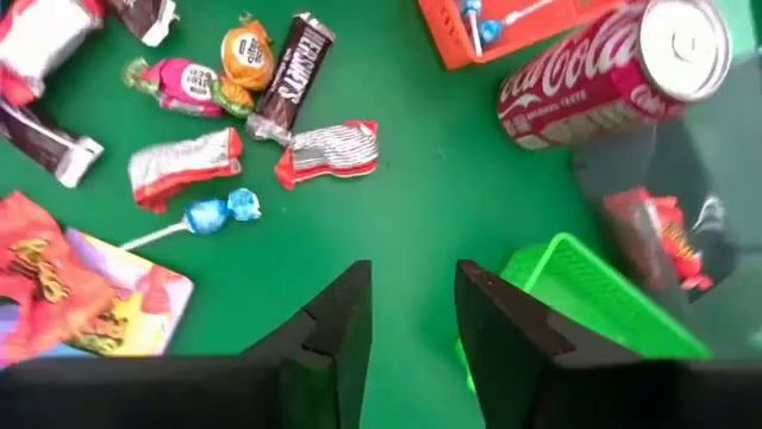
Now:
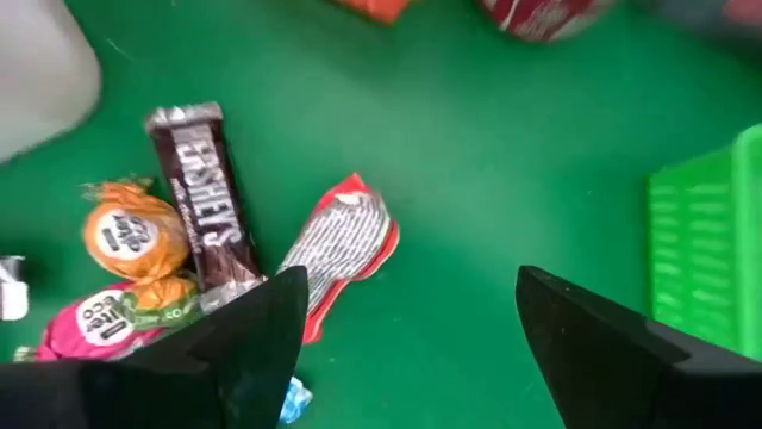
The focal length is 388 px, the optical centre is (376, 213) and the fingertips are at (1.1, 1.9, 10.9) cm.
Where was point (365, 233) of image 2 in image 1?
[360, 151]
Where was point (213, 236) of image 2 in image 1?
[285, 90]
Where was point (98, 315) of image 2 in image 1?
[197, 76]
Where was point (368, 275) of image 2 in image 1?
[343, 176]
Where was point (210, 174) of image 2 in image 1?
[307, 61]
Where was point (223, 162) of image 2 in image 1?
[316, 62]
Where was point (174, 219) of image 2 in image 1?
[271, 66]
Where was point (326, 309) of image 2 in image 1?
[307, 176]
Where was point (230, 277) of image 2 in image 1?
[274, 117]
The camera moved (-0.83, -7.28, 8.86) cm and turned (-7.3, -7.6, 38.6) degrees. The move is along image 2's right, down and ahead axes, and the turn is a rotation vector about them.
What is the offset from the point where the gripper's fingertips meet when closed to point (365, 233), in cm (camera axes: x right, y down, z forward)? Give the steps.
Match in image 1: (360, 151)
Lens distortion: small
With the camera's turn undone = (360, 151) rotated by (7.3, 7.6, -38.6) degrees = (356, 110)
Shift in y = 110 - 233 = -123 px
Pixels from centre = 110 - 213 = -103 px
Depth = (focal length * move down - pixels from centre * move ahead) / shift = (388 * (-7.28) - (-103) * 8.86) / (-123) = (-2824.64 - (-912.58)) / (-123) = -1912.06 / (-123) = 15.5 cm
Right of the camera = (x - centre x) * depth / focal length = (365 - 376) * 15.5 / 388 = -0.4 cm
Down from the camera = (y - centre y) * depth / focal length = (233 - 213) * 15.5 / 388 = 0.8 cm
From the fingertips = (right, down, depth) - fingertips = (-0.4, 0.8, 15.5) - (1.1, 1.9, 10.9) = (-1.5, -1.1, 4.6) cm
Would closing now pinch that exact spot? no
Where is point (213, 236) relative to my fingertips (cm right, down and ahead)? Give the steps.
Match in image 1: (285, 90)
Lens distortion: small
With the camera's turn undone = (285, 90) rotated by (7.3, 7.6, -38.6) degrees = (260, 111)
Shift in y = 111 - 236 = -125 px
Pixels from centre = 111 - 213 = -102 px
Depth = (focal length * move down - pixels from centre * move ahead) / shift = (388 * (-7.28) - (-102) * 8.86) / (-125) = (-2824.64 - (-903.72)) / (-125) = -1920.92 / (-125) = 15.4 cm
Right of the camera = (x - centre x) * depth / focal length = (213 - 376) * 15.4 / 388 = -6.5 cm
Down from the camera = (y - centre y) * depth / focal length = (236 - 213) * 15.4 / 388 = 0.9 cm
From the fingertips = (right, down, depth) - fingertips = (-6.5, 0.9, 15.4) - (1.1, 1.9, 10.9) = (-7.6, -1.0, 4.5) cm
Would closing now pinch that exact spot? no
